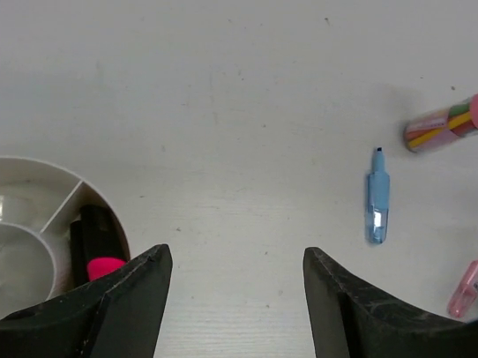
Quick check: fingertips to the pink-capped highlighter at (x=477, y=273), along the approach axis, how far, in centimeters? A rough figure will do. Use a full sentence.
The approach depth from the fingertips to the pink-capped highlighter at (x=477, y=273) is about 14 cm.

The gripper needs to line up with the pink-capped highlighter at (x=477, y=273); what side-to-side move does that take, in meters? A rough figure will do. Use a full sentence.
The side offset from the fingertips to the pink-capped highlighter at (x=477, y=273) works out to 0.30 m right.

